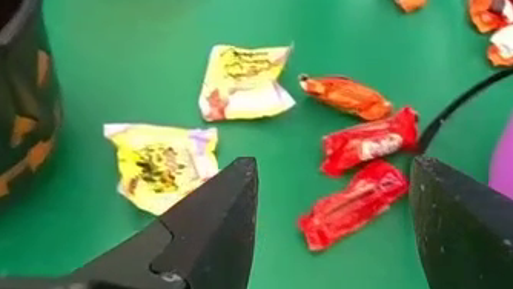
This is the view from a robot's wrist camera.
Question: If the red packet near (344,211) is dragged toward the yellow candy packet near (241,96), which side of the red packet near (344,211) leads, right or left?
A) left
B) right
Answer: A

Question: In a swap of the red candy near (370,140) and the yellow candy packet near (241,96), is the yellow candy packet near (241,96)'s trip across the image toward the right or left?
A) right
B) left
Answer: A

